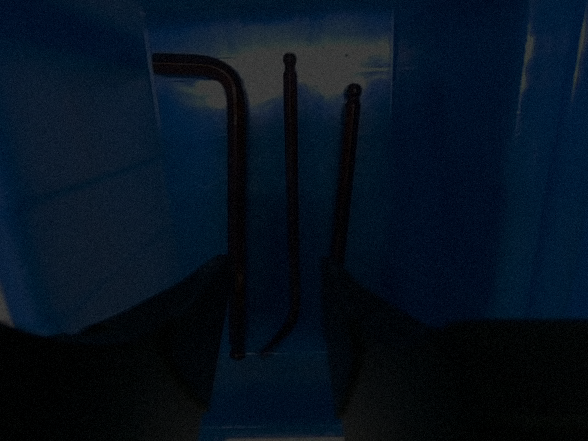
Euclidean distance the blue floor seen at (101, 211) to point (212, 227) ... 0.073 m.
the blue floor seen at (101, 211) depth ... 0.146 m.
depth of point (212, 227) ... 0.211 m.
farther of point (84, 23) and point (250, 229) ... Point (250, 229).
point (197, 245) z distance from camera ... 0.215 m.
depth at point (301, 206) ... 0.206 m.
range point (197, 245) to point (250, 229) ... 0.034 m.
